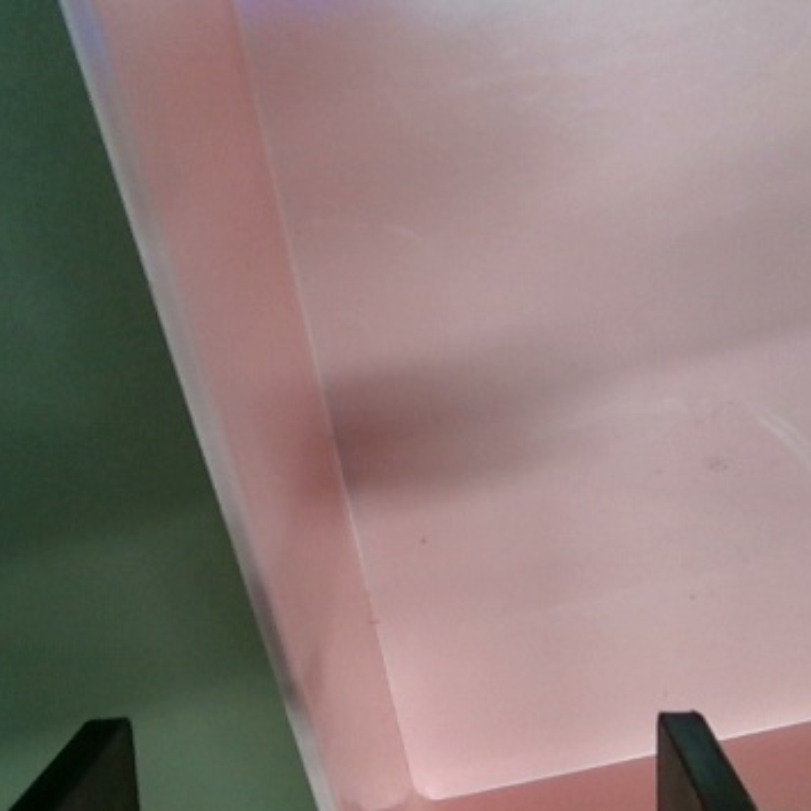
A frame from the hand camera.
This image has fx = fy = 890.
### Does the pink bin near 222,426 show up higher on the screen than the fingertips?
Yes.

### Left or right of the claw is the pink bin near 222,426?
Left.

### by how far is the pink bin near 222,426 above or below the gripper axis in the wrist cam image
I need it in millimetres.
59 millimeters up.

